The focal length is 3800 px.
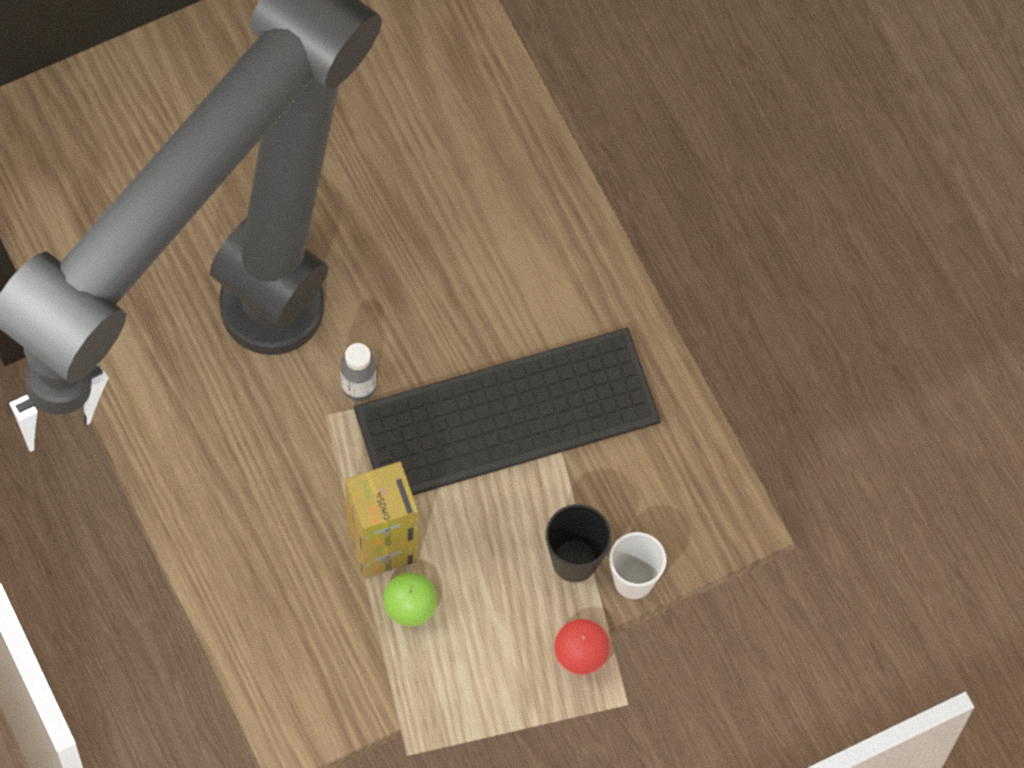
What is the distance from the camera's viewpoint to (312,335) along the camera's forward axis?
4736 mm

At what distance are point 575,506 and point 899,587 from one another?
46.00 inches

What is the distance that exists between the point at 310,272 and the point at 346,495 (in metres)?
0.281

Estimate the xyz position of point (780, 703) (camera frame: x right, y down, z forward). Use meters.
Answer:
(0.392, 0.466, 5.550)

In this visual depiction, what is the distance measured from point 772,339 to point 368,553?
1.353m

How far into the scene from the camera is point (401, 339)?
15.575 feet

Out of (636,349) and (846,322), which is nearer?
(636,349)

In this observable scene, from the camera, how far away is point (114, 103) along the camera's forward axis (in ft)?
15.902

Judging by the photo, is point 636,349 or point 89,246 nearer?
point 89,246

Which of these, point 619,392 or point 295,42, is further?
point 619,392

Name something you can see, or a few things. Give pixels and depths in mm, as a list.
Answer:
- keyboard (510, 412): 4698 mm
- cup (636, 564): 4650 mm

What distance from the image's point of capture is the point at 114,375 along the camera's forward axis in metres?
4.720

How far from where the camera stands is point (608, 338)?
15.547 feet

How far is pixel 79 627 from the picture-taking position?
18.240ft

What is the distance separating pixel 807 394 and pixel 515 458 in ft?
3.700

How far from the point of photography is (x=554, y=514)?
14.975ft

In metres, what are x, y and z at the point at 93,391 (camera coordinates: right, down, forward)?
(-0.471, 0.008, 4.283)

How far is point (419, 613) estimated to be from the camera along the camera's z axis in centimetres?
457.2
